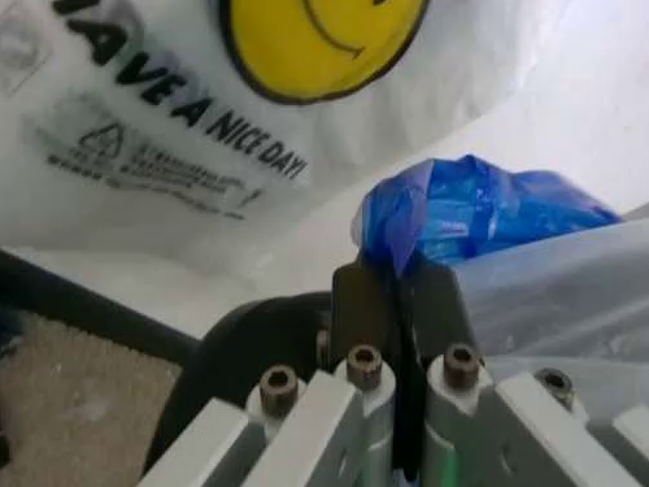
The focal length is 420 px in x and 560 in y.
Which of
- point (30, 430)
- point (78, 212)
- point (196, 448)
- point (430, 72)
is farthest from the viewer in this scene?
point (30, 430)

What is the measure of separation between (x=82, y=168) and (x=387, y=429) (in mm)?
165

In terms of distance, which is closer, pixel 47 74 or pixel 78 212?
pixel 47 74

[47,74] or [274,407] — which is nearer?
[274,407]

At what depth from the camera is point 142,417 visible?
1.679ft

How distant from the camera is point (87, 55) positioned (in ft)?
0.531

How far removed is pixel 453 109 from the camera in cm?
32.1

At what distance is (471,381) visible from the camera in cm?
8.9

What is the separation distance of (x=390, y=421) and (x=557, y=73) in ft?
1.148

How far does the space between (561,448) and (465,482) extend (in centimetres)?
3.2

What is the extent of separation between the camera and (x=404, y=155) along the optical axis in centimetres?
35.2

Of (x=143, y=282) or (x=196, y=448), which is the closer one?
(x=196, y=448)

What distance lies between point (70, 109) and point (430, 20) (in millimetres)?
199

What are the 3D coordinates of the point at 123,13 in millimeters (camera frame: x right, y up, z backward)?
(-73, 63, -159)

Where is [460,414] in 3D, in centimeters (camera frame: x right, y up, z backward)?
(2.9, -2.7, -8.7)

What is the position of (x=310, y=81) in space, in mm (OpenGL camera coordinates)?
(-7, 70, -247)

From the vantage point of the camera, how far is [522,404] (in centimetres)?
7.3

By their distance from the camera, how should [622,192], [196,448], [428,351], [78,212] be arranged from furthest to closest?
[622,192]
[78,212]
[428,351]
[196,448]

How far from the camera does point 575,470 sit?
6.1 cm

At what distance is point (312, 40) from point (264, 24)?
3.6 cm

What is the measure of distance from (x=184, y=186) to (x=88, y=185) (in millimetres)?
54

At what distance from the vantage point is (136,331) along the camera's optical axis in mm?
505

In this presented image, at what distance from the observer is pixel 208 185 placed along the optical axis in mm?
258
